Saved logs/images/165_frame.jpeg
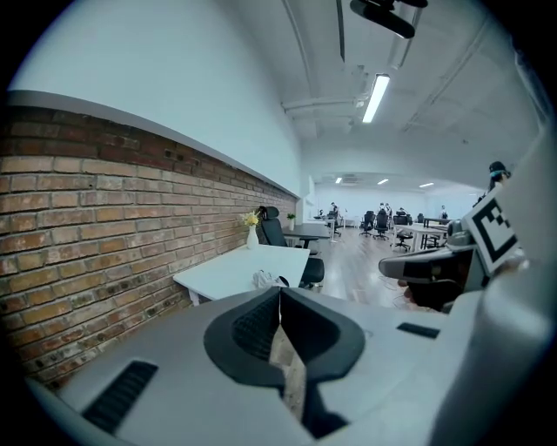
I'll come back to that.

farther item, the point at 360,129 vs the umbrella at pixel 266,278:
point at 360,129
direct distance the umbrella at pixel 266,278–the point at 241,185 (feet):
2.9
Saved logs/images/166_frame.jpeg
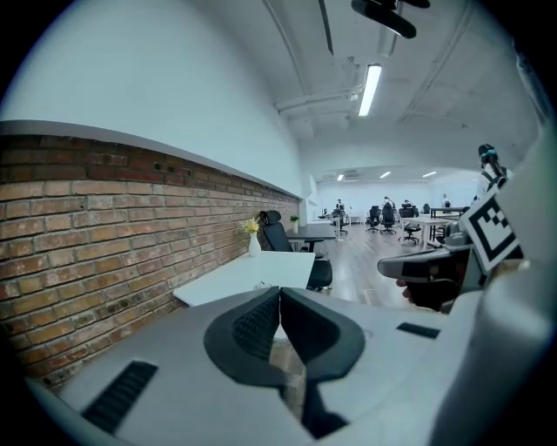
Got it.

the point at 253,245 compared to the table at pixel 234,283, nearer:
table at pixel 234,283
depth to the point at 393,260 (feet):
0.6
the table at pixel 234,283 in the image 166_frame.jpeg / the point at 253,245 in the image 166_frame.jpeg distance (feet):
1.4
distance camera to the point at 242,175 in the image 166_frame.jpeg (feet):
3.3
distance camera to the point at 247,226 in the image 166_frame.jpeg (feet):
3.3
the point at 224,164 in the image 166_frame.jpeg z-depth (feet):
2.5
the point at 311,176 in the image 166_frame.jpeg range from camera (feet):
11.0
